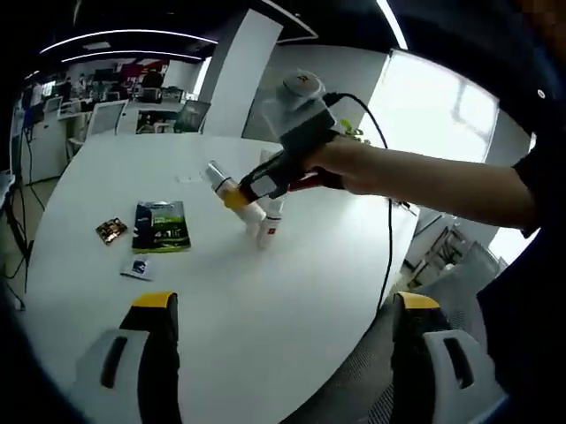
[request] Looking at this photo, would you say the spot at pixel (408, 280) is nearer to the camera than the spot at pixel (138, 284)?
[reply] No
[request] Farther one, the spot at pixel (411, 100) or the white bottle near (228, 188)?
[reply] spot at pixel (411, 100)
[request] How far apart are the spot at pixel (308, 199) and the white bottle near (228, 188) in real space, point to point, in centimeters?
[reply] 44.9
[request] Out of the spot at pixel (338, 349) and the spot at pixel (308, 199), which is closer in?
[reply] spot at pixel (338, 349)
[request] Compare the depth of the spot at pixel (377, 79) and the spot at pixel (311, 104). Which is farther?
[reply] spot at pixel (377, 79)
[request] I need the actual distance from the spot at pixel (377, 79) to the spot at pixel (408, 280), not the on-screen one. Use centimeters.
[reply] 270.1
